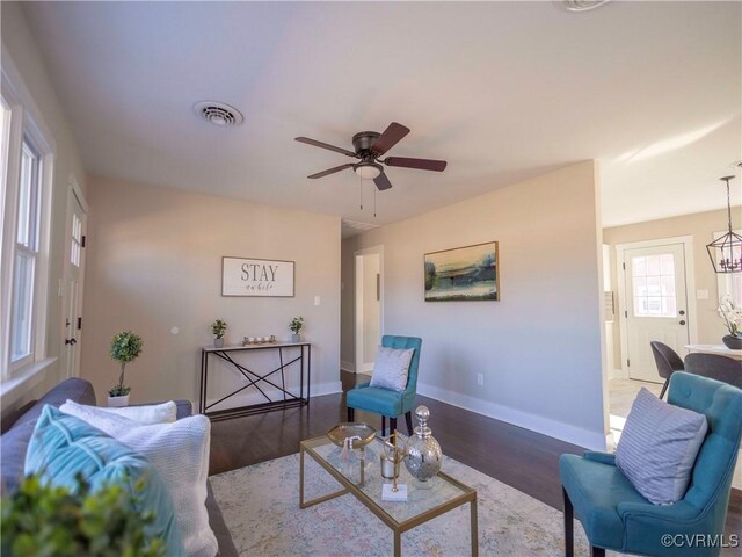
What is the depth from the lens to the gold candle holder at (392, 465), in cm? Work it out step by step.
Opposite edges: (395, 431), (400, 500)
Actual size across the line of sight ≈ 35.5 cm
Size in the image = √((400 - 395)² + (500 - 431)²) = 69 px
Focal length ≈ 350 px
Depth = focal length · actual size / size in the image = 350 · 35.5 / 69 = 180.1 cm
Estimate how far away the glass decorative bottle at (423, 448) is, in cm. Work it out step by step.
Opposite edges: (425, 406), (420, 481)
Actual size across the line of sight ≈ 36.6 cm
Size in the image = √((425 - 420)² + (481 - 406)²) = 75 px
Depth = focal length · actual size / size in the image = 350 · 36.6 / 75 = 170.8 cm
